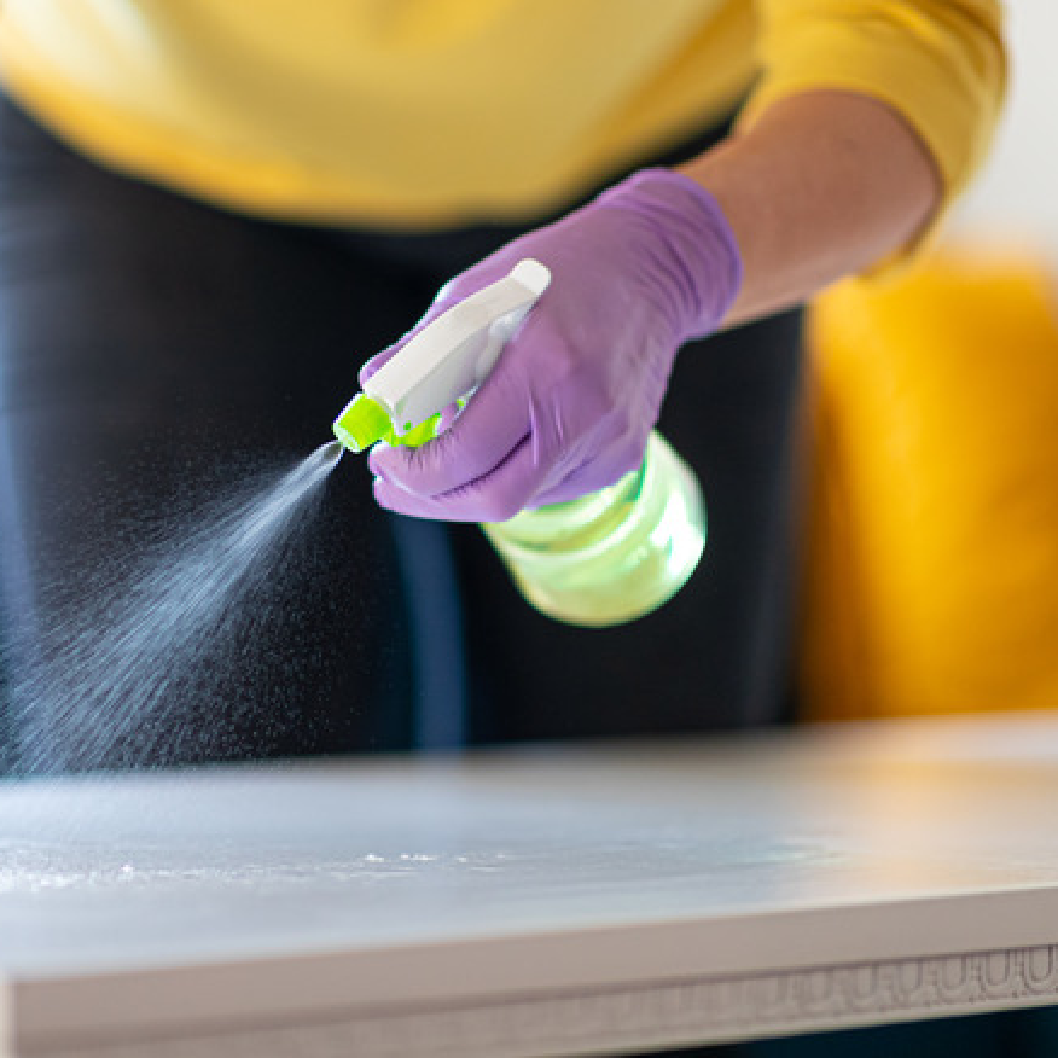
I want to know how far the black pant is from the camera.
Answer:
1.41 m
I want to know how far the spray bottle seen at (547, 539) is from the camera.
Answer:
1.16 m
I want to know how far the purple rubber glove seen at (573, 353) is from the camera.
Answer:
1.03 m
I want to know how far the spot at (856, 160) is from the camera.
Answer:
1.17 m
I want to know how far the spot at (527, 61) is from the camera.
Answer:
1.35 m
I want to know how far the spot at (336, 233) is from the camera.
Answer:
1.44 m
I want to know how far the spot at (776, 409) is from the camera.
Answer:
1.48 m
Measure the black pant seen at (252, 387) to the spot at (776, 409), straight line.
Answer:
0.29 m
